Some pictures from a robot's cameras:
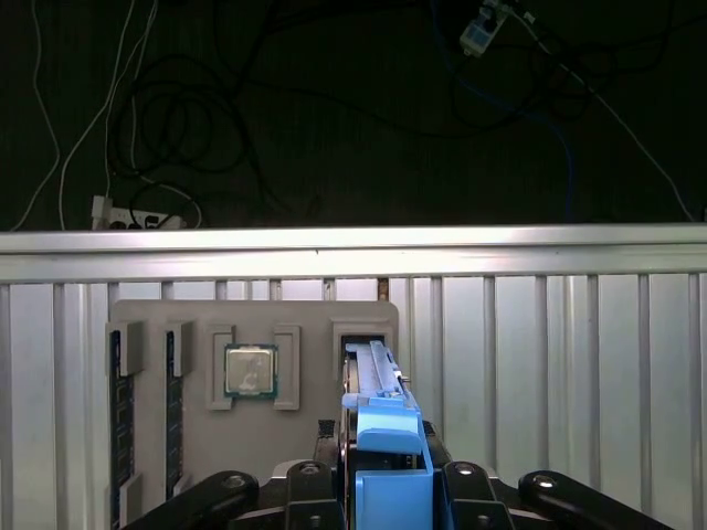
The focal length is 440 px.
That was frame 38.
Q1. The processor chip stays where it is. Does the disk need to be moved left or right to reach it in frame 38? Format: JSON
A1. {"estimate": "left"}

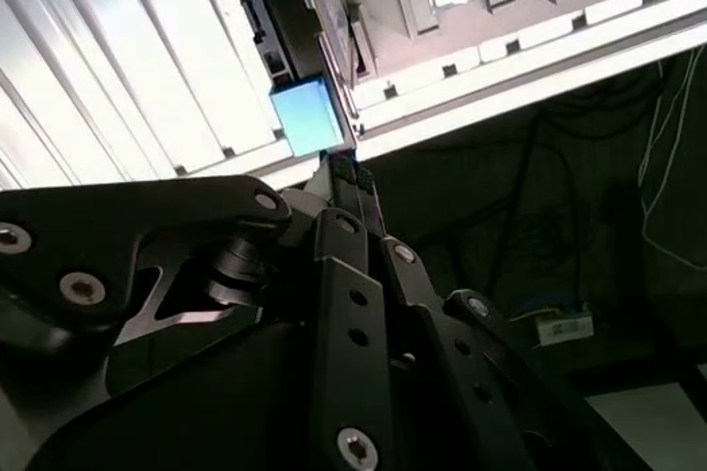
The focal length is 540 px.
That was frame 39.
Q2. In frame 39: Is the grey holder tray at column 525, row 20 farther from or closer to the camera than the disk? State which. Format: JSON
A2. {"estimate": "farther"}

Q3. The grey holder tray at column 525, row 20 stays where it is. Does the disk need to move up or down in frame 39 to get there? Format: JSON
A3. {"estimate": "up"}

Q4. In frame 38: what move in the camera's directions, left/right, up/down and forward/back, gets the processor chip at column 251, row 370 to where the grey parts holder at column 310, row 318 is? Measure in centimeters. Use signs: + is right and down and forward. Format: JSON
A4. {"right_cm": 4, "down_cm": -3, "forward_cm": 1}

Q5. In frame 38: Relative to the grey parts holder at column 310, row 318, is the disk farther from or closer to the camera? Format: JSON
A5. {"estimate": "closer"}

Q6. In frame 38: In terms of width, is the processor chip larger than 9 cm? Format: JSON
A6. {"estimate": false}

